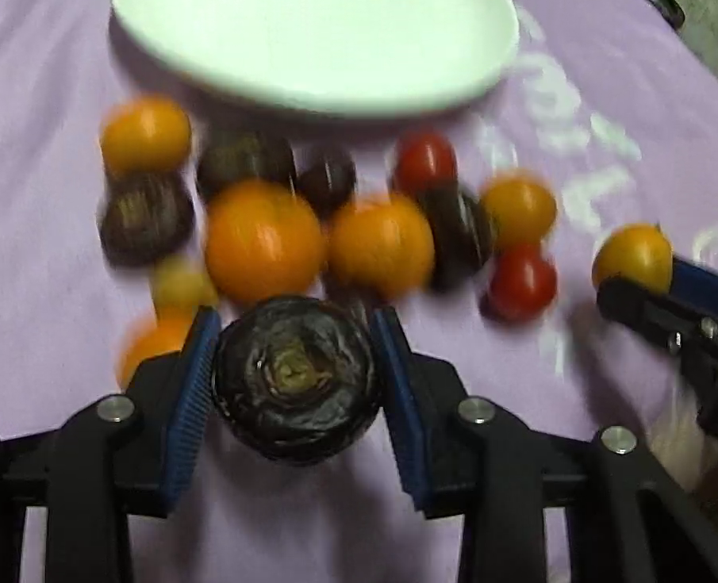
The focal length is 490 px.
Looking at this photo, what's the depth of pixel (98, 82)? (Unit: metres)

I'd estimate 0.211 m.

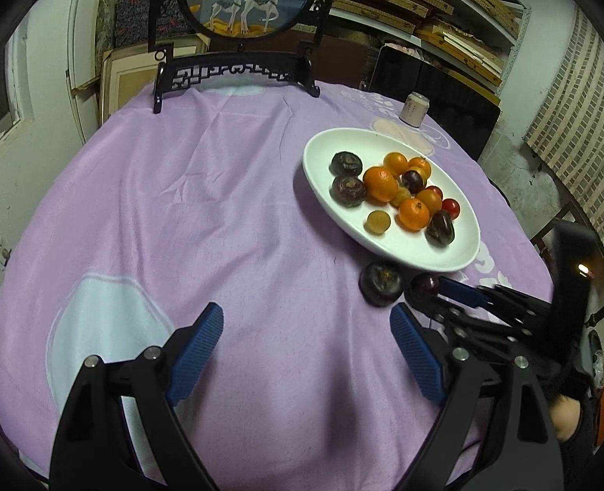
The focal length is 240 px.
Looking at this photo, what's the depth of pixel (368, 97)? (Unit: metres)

I'd estimate 0.601 m.

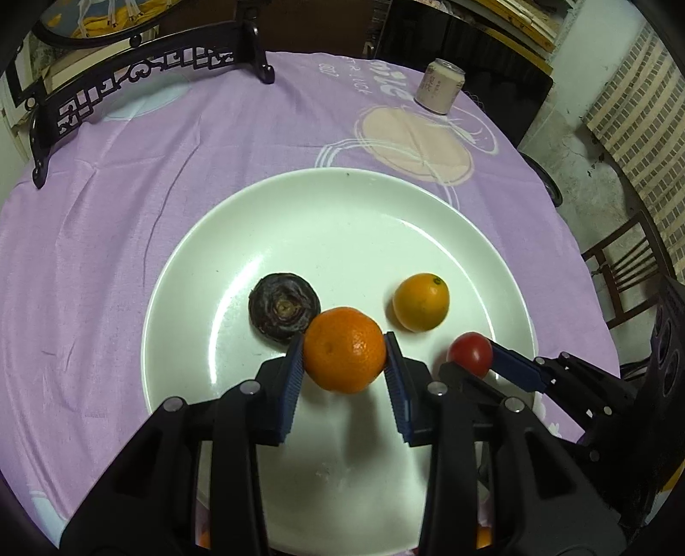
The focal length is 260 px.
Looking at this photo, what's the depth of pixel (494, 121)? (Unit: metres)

I'd estimate 1.035 m.

